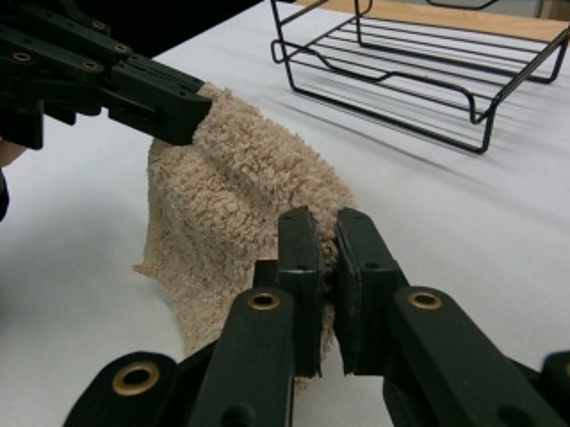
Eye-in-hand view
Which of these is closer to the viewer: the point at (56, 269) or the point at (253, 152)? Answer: Between the point at (56, 269) and the point at (253, 152), the one more in the foreground is the point at (253, 152).
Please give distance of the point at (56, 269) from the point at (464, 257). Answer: The distance of the point at (56, 269) from the point at (464, 257) is about 270 millimetres.
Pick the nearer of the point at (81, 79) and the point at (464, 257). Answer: Of the point at (81, 79) and the point at (464, 257), the one in front from the camera's view is the point at (81, 79).
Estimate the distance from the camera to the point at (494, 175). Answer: The distance between the camera and the point at (494, 175) comes out to 252 millimetres.
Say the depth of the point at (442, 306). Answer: Measured from the camera, the point at (442, 306) is 67 millimetres away.
